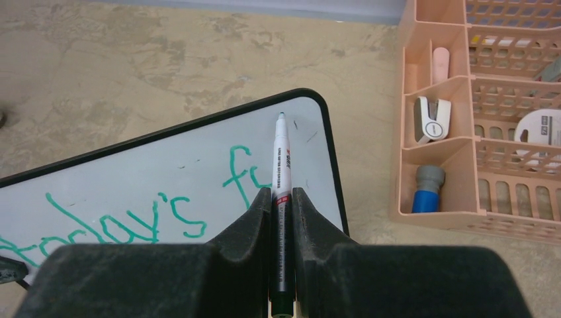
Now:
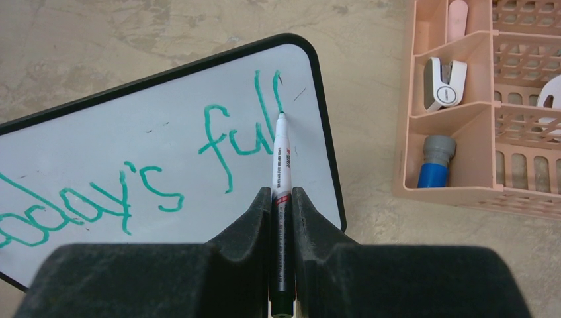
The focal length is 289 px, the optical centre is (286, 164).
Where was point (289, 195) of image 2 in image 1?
on the gripper
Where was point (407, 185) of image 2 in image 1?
[402, 211]
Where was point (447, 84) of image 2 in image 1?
[434, 120]
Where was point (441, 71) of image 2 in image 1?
[429, 109]
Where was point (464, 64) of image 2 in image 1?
[448, 102]
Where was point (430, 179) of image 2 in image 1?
[423, 205]
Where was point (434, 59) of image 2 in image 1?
[422, 98]
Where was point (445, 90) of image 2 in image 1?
[433, 125]
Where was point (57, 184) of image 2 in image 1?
[99, 212]
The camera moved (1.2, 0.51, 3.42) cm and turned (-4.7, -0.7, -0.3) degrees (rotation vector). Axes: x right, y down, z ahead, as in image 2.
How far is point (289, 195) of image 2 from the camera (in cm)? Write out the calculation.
Match in image 1: it moves with the camera, so can't triangulate
Estimated depth: about 14.2 cm
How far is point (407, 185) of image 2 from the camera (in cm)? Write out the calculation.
Match in image 1: (402, 211)
Lens distortion: small
Without the rotation = (402, 211) rotated by (4.7, 0.7, 0.3) degrees = (405, 188)
Disparity in y = 188 - 185 = 3 px, too small to triangulate
Estimated depth: about 32.6 cm
